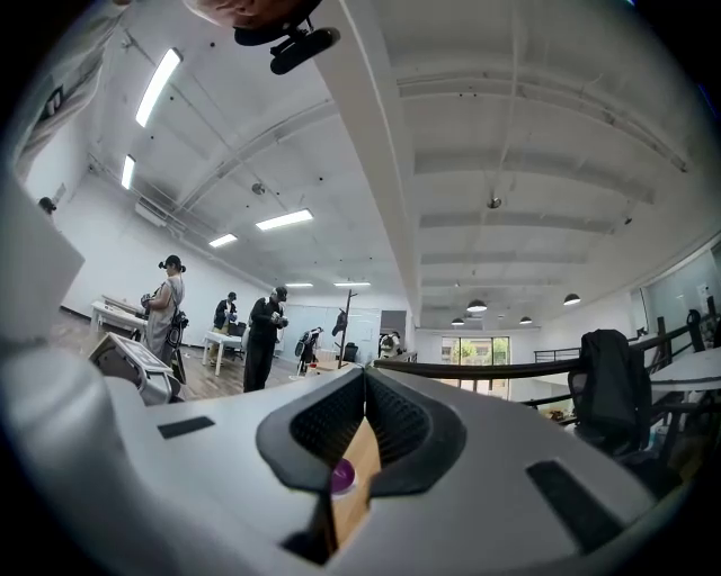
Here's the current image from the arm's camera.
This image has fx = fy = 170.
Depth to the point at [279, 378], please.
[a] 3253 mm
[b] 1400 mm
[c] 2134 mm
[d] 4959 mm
a
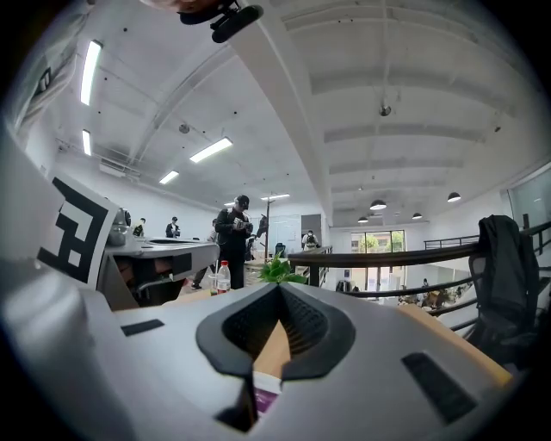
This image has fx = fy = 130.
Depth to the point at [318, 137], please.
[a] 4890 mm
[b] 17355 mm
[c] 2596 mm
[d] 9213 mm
c
